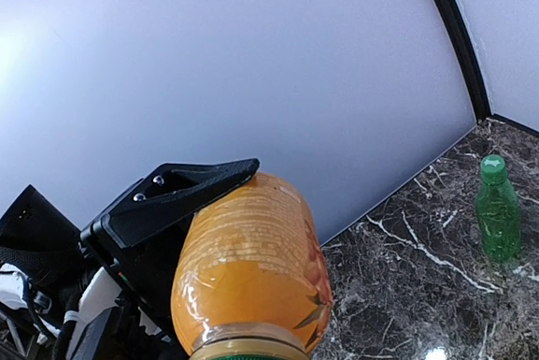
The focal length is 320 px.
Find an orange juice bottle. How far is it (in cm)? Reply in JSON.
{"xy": [251, 295], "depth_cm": 9.9}
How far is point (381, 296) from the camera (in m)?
0.44
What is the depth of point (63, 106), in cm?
42.5
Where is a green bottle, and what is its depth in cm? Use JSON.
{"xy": [496, 204], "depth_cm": 28.6}
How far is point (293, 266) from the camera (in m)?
0.11
